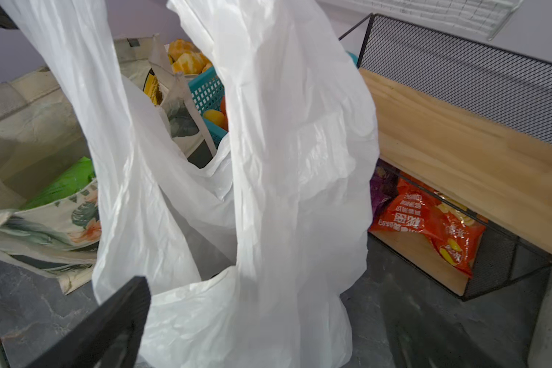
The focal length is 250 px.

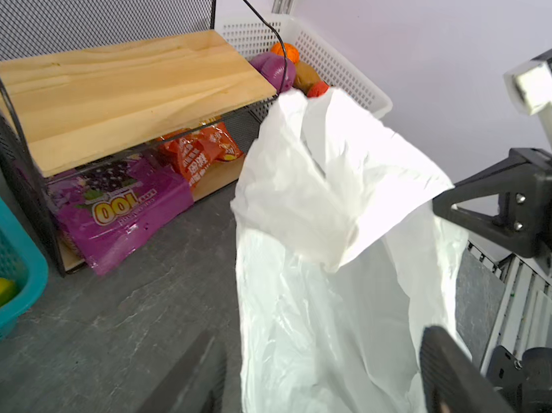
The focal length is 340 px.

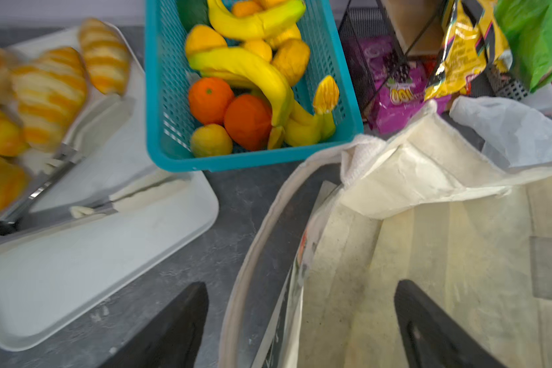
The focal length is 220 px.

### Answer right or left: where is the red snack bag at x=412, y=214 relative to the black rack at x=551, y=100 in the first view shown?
Left

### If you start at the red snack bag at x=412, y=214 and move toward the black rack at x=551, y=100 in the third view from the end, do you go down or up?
Up

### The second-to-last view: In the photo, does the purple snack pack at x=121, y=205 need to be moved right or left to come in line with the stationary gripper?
Right

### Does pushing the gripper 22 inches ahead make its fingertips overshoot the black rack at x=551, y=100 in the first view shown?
Yes

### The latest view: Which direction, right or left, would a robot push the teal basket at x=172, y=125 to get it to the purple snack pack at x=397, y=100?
Right

